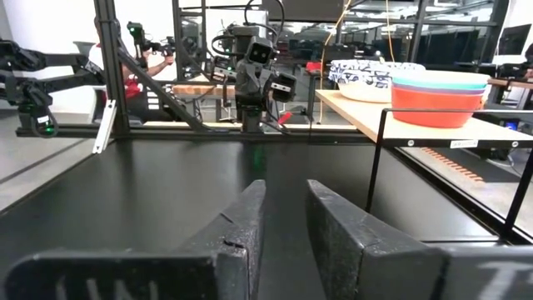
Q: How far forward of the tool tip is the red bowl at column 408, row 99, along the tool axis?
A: Along the tool axis, the red bowl sits beyond the tool tip by 0.267 m.
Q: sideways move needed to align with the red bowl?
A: Centering the tool tip on the red bowl calls for a sideways translation of 0.181 m to the right.
